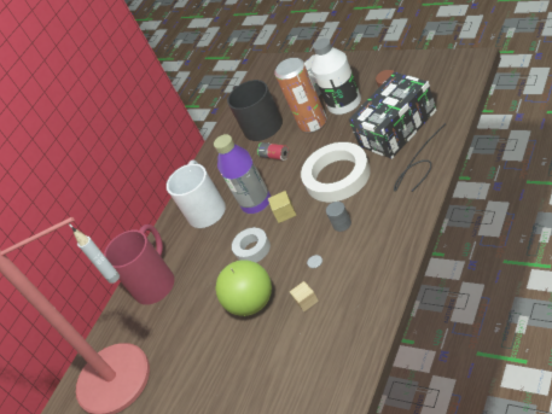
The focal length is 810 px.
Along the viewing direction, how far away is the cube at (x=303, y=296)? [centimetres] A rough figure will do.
Somewhere near 116 centimeters.
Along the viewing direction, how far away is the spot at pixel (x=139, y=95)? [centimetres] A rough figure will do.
Somewhere near 179 centimeters.
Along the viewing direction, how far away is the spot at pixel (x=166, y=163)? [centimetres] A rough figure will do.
Somewhere near 188 centimeters.
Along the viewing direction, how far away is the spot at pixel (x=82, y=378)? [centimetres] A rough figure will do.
Somewhere near 122 centimeters.
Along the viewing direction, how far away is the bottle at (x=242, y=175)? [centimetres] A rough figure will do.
Somewhere near 129 centimeters.
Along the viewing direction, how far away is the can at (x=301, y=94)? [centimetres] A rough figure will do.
Somewhere near 137 centimeters.
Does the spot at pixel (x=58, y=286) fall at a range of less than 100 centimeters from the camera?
No.
